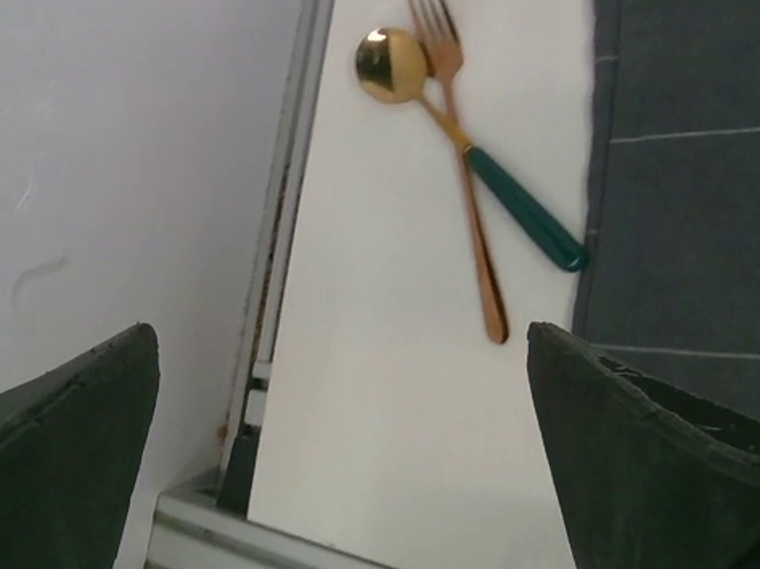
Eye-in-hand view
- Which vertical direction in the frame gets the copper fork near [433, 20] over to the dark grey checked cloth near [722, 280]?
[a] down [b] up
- [a]
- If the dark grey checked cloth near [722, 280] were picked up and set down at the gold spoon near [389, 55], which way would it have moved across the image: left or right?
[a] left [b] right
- [a]
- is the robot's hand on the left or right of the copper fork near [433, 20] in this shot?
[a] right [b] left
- [b]
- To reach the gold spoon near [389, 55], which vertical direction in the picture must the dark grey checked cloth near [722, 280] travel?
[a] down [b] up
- [b]
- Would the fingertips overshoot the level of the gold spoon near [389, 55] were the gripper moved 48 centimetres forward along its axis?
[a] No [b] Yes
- [b]
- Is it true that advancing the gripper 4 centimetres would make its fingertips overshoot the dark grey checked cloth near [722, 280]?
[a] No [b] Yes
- [a]
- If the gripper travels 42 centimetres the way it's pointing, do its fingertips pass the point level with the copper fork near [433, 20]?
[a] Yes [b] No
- [a]
